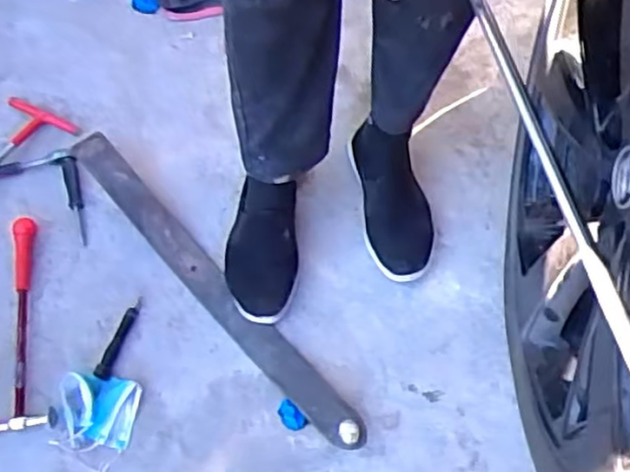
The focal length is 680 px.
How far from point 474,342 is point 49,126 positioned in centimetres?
72.1

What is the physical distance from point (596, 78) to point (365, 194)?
344mm

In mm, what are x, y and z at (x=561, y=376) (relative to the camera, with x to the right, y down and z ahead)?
(263, 149, 729)

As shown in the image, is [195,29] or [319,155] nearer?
[319,155]

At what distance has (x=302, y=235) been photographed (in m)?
0.96

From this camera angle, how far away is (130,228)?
37.81 inches

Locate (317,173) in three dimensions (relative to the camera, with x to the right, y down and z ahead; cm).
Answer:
(0.4, -9.1, 99.9)

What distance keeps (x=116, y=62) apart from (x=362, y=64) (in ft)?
1.34

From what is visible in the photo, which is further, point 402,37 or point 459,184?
point 459,184

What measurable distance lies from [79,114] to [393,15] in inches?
21.64

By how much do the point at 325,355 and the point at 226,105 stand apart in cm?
42.7

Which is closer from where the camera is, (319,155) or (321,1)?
(321,1)

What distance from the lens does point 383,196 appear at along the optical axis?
0.90 m

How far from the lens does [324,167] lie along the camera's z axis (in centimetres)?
100.0

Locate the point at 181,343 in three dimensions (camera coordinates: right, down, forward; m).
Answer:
(-0.176, 0.141, 0.896)

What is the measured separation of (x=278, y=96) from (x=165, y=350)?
14.35 inches

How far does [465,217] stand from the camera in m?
0.97

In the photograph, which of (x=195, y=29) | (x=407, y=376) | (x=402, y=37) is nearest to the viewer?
(x=402, y=37)

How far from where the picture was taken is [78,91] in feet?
3.60

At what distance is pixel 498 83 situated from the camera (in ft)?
3.57

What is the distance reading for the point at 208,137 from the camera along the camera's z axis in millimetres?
1028

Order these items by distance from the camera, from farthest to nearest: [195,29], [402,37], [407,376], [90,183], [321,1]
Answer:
1. [195,29]
2. [90,183]
3. [407,376]
4. [402,37]
5. [321,1]

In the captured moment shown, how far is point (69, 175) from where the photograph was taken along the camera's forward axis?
1.01 m
